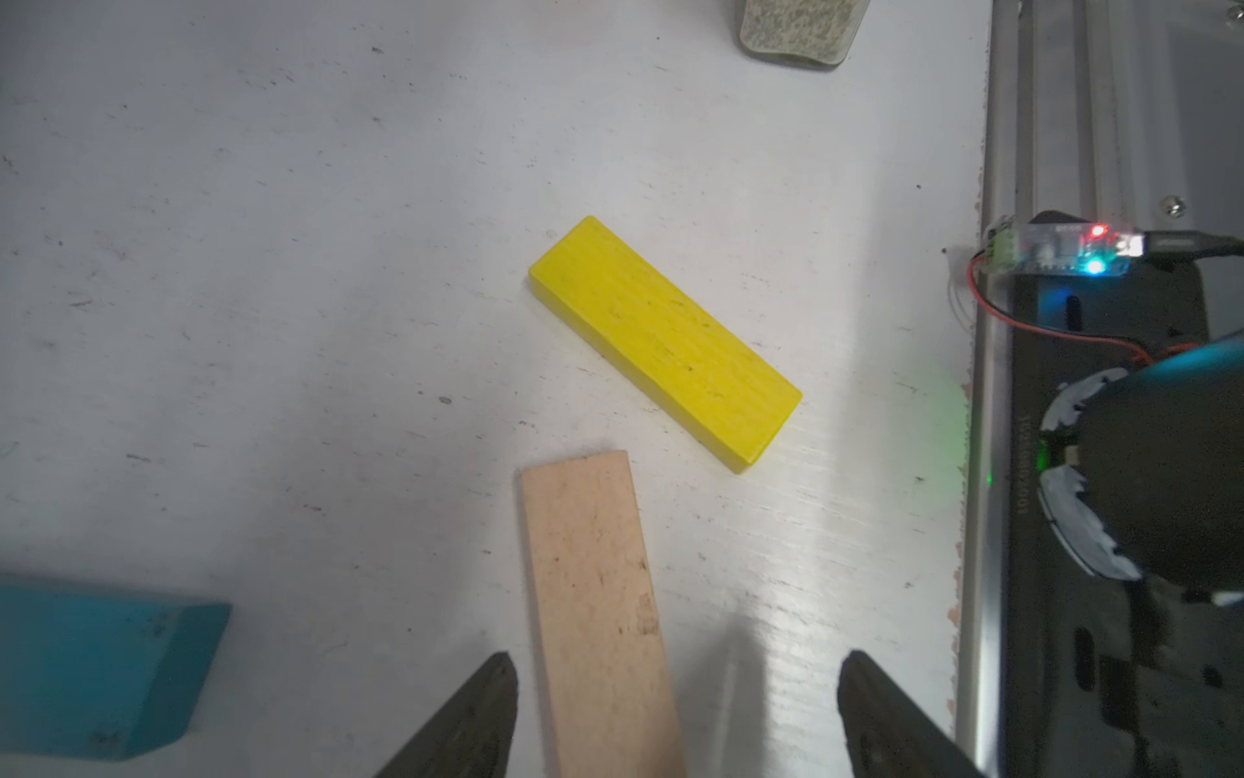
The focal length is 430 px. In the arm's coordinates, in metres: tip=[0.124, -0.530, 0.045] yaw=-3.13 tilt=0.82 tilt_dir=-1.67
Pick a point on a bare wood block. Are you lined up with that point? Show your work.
Bare wood block: pixel (611, 698)
Where the gripper would land if it went straight down: (656, 654)
Offset right in the image: about -0.011 m
Offset up in the image: about -0.009 m
Image right, in the arm's axes = (cos(yaw), sin(yaw)) = (cos(-3.13), sin(-3.13)) = (-1.000, -0.012)
Image up, in the arm's axes = (-sin(yaw), cos(yaw)) = (0.012, -1.000)
Move = offset right * image right + offset up * image up = -0.011 * (-1.000, -0.012) + (-0.009) * (0.012, -1.000) = (0.011, 0.009) m
Target = tip + move = (0.124, -0.530) + (0.011, 0.009) = (0.135, -0.521) m
Distance to move = sqrt(0.011^2 + 0.009^2) = 0.014 m
Lined up (within 0.02 m)? 0.014 < 0.02, so yes
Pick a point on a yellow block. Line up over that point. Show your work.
Yellow block: pixel (641, 322)
Where the gripper would land if it went straight down: (656, 654)
Offset right in the image: about -0.004 m
Offset up in the image: about 0.085 m
Image right, in the arm's axes = (cos(yaw), sin(yaw)) = (cos(-3.13), sin(-3.13)) = (-1.000, -0.012)
Image up, in the arm's axes = (-sin(yaw), cos(yaw)) = (0.012, -1.000)
Move = offset right * image right + offset up * image up = -0.004 * (-1.000, -0.012) + 0.085 * (0.012, -1.000) = (0.005, -0.085) m
Target = tip + move = (0.124, -0.530) + (0.005, -0.085) = (0.129, -0.615) m
Distance to move = sqrt(0.005^2 + (-0.085)^2) = 0.085 m
Already lined up (within 0.02 m)? 0.085 >= 0.02, so no
